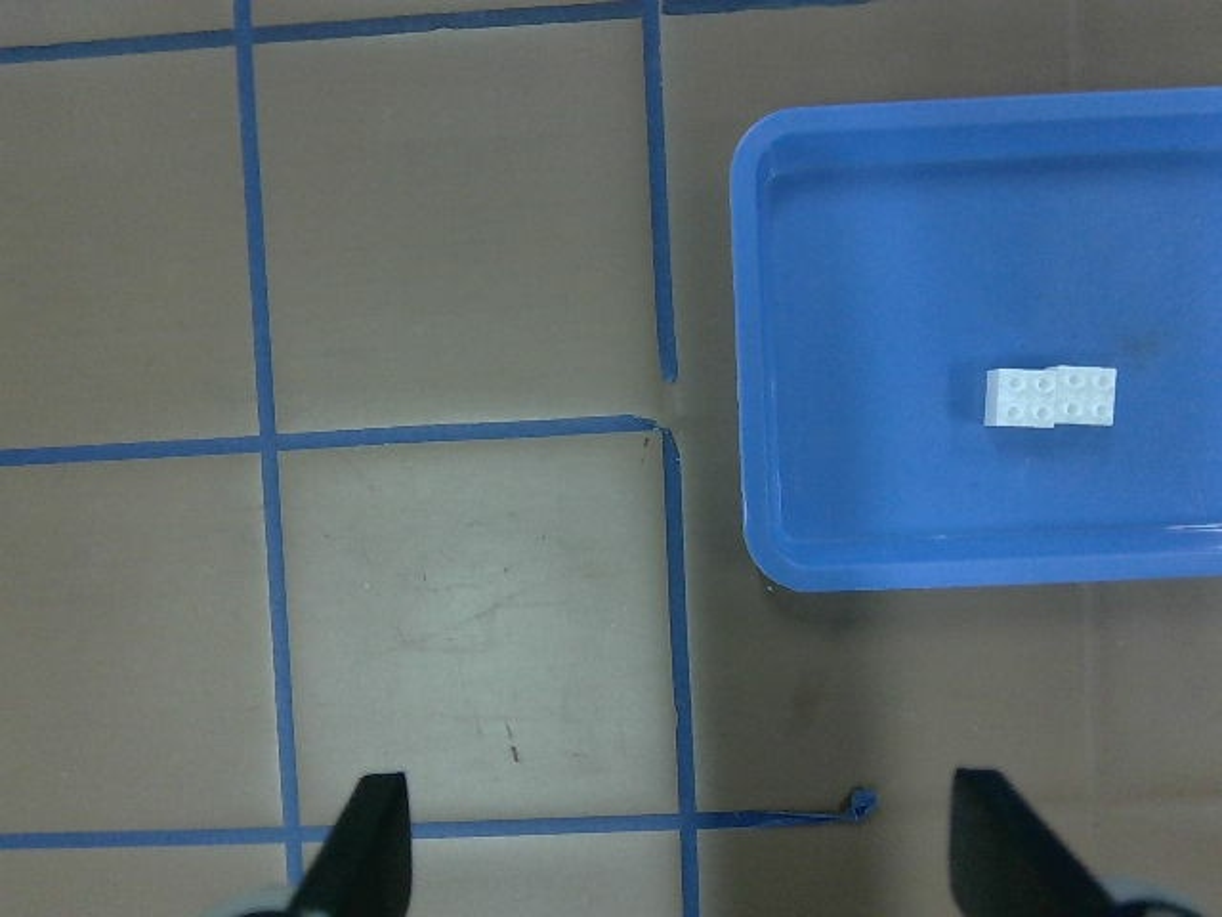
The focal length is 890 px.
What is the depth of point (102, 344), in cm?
53.8
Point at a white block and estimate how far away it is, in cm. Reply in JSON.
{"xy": [1020, 396], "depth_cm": 49.5}
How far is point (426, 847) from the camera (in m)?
0.540
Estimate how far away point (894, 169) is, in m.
0.513
